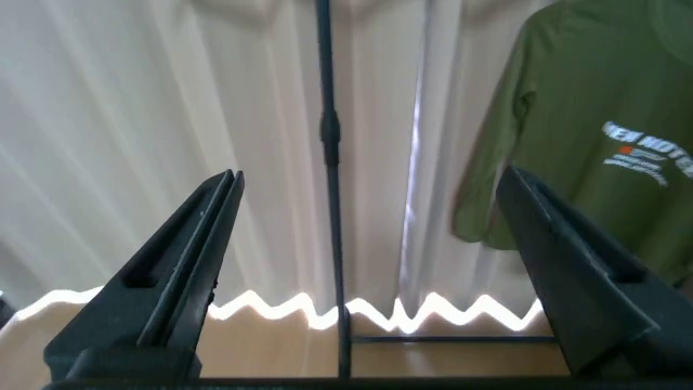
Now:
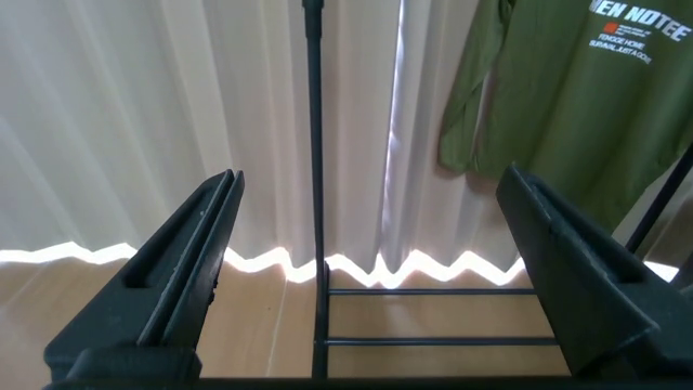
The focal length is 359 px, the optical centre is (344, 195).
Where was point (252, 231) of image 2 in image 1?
[276, 281]
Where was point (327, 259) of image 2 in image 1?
[347, 304]
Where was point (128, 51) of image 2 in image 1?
[154, 143]
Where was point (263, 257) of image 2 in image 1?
[286, 304]
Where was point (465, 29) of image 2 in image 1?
[479, 117]
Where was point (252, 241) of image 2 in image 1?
[276, 290]
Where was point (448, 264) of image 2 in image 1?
[465, 309]
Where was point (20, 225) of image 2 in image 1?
[62, 275]
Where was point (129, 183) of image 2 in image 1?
hidden
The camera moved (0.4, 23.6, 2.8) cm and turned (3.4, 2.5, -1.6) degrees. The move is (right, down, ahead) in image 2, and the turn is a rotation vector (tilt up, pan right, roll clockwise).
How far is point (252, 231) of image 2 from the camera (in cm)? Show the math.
Match in image 1: (276, 281)
Lens distortion: small
With the camera's turn undone = (276, 281) rotated by (-3.4, -2.5, 1.6) degrees = (256, 303)
Disparity in y = 303 - 231 = 72 px
Pixels from centre = 303 - 195 = 108 px
Depth = (focal length * move down - pixels from centre * move ahead) / disparity = (359 * 23.6 - 108 * 2.8) / 72 = (8472.4 - 302.4) / 72 = 8170 / 72 = 113.5 cm
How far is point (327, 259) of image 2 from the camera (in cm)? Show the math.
Match in image 1: (347, 304)
Lens distortion: small
With the camera's turn undone = (347, 304) rotated by (-3.4, -2.5, 1.6) degrees = (328, 328)
Disparity in y = 328 - 259 = 69 px
Pixels from centre = 328 - 195 = 133 px
Depth = (focal length * move down - pixels from centre * move ahead) / disparity = (359 * 23.6 - 133 * 2.8) / 69 = (8472.4 - 372.4) / 69 = 8100 / 69 = 117.4 cm
